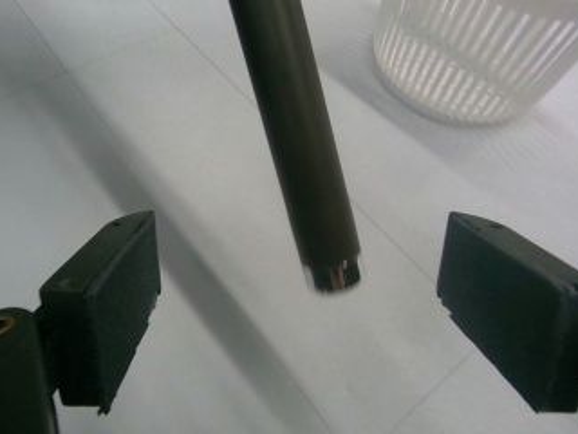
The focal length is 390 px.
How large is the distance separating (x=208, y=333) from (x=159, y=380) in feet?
0.100

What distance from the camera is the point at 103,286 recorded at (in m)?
0.070

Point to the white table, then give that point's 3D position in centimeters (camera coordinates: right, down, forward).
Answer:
(17, 154), at (-17.1, -3.9, 23.4)

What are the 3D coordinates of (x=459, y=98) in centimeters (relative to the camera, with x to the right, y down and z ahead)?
(10.9, -7.6, 26.0)

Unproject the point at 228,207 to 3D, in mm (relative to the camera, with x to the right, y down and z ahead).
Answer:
(-36, -6, 230)

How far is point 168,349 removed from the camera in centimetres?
18.6

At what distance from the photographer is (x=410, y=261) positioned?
8.78 inches

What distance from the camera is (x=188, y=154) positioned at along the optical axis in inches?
9.71

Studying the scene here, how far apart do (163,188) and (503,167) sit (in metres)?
0.217

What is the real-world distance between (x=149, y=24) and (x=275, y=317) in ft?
0.847

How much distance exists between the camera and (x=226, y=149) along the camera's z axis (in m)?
0.252

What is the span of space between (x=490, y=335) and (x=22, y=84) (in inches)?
12.42

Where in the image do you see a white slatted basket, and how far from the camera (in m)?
(486, 55), 0.231 m

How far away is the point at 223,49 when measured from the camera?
0.302 meters

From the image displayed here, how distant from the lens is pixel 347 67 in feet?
0.993

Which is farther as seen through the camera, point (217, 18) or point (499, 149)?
point (217, 18)

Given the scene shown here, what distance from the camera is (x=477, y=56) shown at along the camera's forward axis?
23.3cm

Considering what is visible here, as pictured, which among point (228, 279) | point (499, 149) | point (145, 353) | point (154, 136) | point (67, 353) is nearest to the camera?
point (67, 353)

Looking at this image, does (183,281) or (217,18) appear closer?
(183,281)
